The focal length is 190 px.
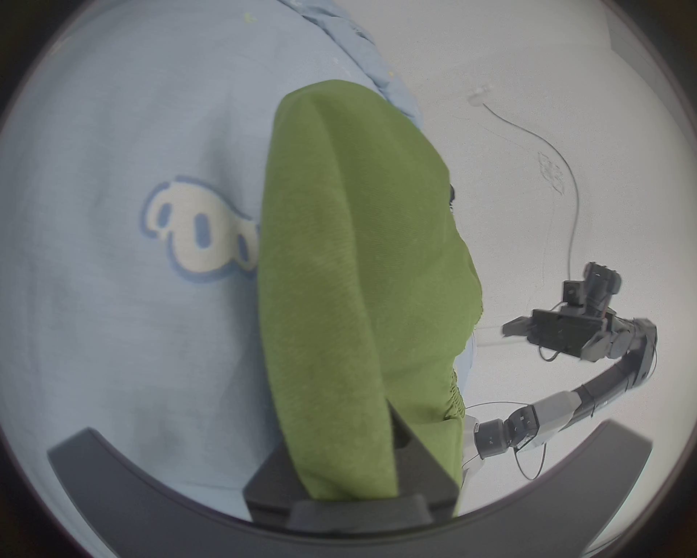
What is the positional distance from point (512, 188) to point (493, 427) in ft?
2.963

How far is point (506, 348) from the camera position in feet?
1.965

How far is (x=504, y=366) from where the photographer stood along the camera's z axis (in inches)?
23.15

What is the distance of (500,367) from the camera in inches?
23.60

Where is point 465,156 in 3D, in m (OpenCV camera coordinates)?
(0.602, -0.628, 0.761)

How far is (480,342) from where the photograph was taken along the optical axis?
672 millimetres

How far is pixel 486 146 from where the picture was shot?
68.9 cm

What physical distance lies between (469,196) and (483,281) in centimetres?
40.6

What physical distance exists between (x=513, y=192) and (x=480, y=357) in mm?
734

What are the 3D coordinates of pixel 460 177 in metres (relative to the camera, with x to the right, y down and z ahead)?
(0.561, -0.508, 0.782)

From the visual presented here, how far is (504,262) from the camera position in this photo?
25.32 inches

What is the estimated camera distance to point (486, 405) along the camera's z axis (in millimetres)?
616

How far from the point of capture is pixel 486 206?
0.697m

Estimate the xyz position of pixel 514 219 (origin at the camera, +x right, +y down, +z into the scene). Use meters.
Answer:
(0.705, -0.252, 0.619)

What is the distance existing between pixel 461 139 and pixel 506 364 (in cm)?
111.4

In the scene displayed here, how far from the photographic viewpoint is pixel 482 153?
2.314 ft
